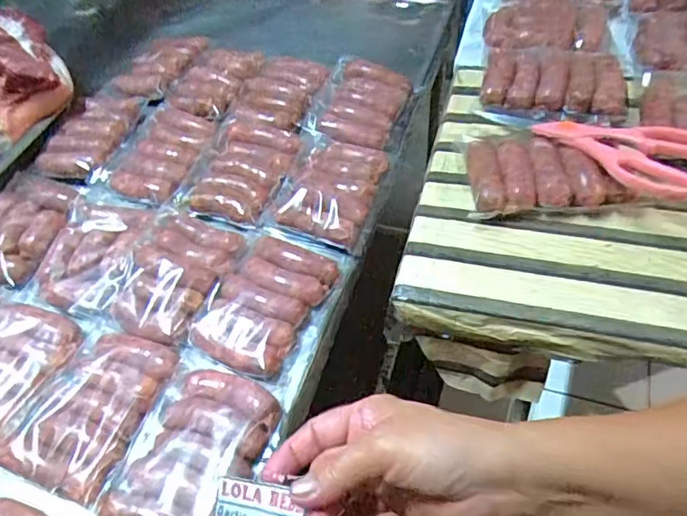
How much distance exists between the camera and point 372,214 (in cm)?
56.5

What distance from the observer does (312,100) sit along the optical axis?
2.208 ft

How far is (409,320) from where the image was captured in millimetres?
452

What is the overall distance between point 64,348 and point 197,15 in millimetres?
626

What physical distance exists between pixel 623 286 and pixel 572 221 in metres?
0.07

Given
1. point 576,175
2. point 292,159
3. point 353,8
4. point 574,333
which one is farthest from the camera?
point 353,8

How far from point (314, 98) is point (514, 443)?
483 mm

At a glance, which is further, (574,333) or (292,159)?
(292,159)

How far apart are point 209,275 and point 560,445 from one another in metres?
0.34

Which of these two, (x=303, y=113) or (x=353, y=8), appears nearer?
(x=303, y=113)

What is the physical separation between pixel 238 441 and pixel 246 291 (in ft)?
0.45

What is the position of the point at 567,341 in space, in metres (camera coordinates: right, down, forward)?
(0.164, 0.061, 0.417)

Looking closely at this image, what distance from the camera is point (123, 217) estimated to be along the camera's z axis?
578 mm

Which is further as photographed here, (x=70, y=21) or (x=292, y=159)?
(x=70, y=21)

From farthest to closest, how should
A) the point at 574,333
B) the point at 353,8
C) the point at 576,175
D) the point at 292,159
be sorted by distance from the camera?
the point at 353,8
the point at 292,159
the point at 576,175
the point at 574,333

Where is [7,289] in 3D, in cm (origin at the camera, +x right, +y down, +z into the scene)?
(-32.2, 3.1, 54.5)

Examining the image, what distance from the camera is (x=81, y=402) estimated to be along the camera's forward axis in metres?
0.45

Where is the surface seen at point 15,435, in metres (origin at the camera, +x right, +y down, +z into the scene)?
(-0.252, 0.136, 0.436)

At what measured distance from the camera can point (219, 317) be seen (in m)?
0.49

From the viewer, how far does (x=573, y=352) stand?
42.3 cm

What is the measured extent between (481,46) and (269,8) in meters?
0.42

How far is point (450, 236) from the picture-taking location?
0.47 m

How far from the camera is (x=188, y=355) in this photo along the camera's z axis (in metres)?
0.49
